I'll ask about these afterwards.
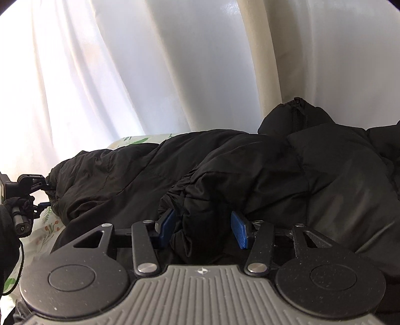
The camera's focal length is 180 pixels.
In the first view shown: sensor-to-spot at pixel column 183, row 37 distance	37.0 centimetres
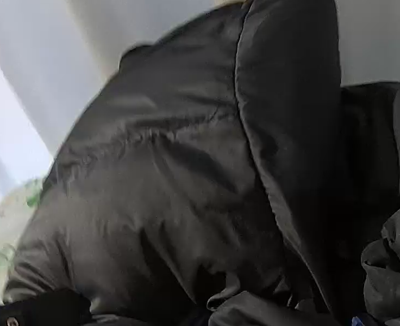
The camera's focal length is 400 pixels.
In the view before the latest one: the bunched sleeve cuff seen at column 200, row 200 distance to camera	13.4 centimetres
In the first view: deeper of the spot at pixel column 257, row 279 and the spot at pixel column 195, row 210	the spot at pixel column 195, row 210
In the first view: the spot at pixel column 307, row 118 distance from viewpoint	25.4 centimetres
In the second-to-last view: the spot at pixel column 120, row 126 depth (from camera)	68.2 centimetres
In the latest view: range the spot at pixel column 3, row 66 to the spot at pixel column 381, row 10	57.4 centimetres
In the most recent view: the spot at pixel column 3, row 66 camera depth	62.4 centimetres
